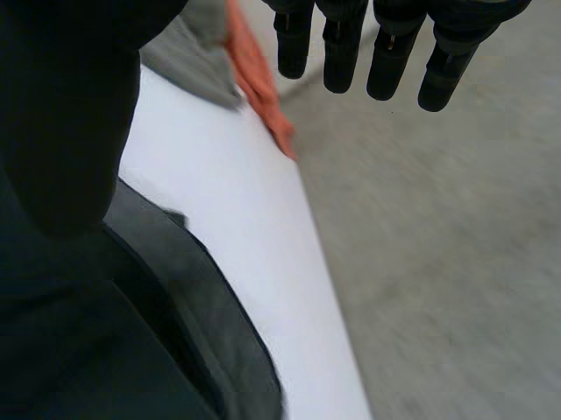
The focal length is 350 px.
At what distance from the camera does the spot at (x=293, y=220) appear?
roughly 67.6 cm
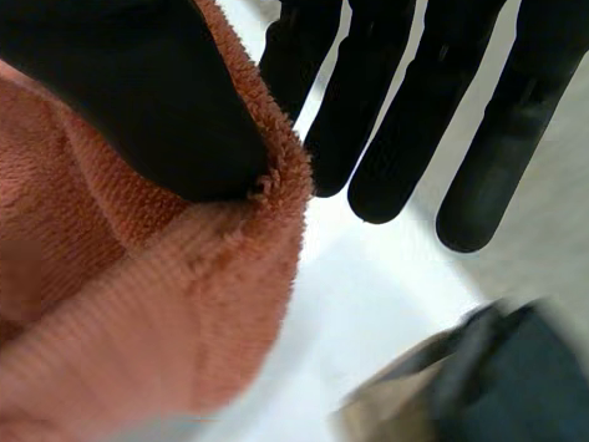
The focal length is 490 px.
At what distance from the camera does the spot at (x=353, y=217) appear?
roughly 50.1 cm
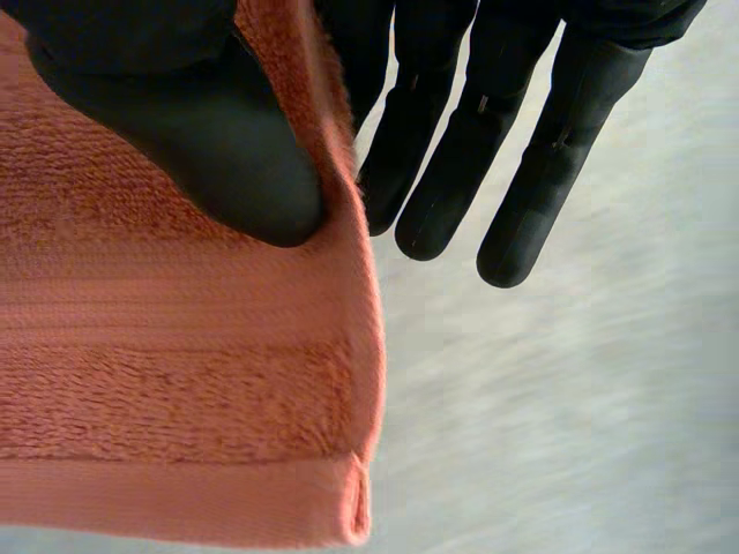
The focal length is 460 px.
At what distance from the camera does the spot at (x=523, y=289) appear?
roughly 69.9 cm
